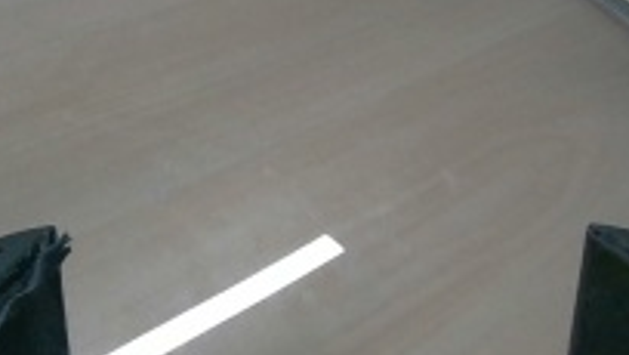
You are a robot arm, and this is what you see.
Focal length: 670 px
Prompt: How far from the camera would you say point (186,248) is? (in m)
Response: 0.167m.

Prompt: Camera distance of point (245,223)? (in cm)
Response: 17.8cm.

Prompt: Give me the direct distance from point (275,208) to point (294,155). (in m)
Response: 0.021m.

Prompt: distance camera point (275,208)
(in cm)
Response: 18.5cm.

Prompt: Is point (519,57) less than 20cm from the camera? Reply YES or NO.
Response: NO.

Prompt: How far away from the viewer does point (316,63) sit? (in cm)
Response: 23.1cm.

